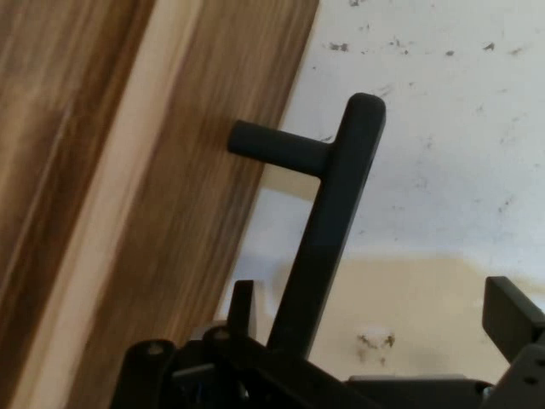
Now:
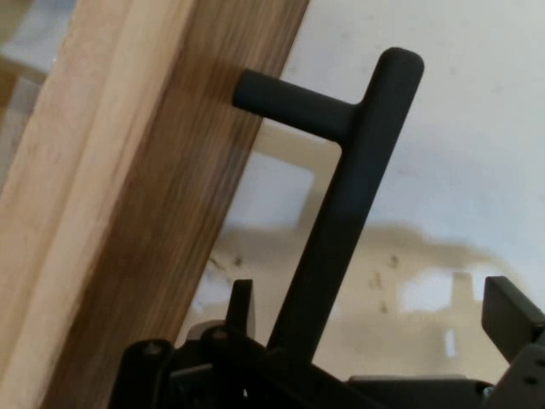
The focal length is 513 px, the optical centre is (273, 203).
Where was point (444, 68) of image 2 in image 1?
out of view
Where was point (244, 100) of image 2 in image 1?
moved
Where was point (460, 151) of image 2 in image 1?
out of view
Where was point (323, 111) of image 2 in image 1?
moved
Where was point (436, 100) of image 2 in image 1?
out of view
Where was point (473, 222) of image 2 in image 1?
out of view
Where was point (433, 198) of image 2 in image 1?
out of view
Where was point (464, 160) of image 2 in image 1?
out of view
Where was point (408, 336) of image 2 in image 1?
out of view
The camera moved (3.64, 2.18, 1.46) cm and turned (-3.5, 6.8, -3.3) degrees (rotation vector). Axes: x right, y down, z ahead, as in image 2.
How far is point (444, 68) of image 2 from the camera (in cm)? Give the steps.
Same point in image 1: out of view, so can't triangulate
Estimated depth ~ 23.0 cm
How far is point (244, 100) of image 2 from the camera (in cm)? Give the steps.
Same point in image 1: it moved, so can't triangulate
Estimated depth ~ 16.6 cm
